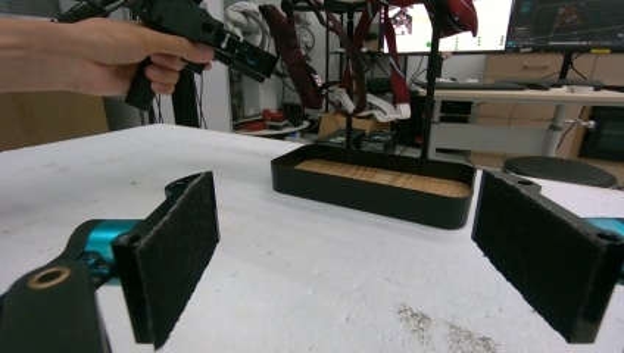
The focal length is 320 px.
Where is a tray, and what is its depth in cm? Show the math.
Position in the image: (368, 193)
Endpoints: (271, 166), (470, 199)
Size in pixels = sqrt((470 - 271)^2 + (199 - 166)^2) = 202 px
Physical size ≈ 18.6 cm
Depth = focal length * physical size / size in pixels = 320 * 18.6 / 202 = 29.5 cm
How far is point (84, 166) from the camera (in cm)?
42.3
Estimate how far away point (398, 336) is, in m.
0.164
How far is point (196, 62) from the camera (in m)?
0.330
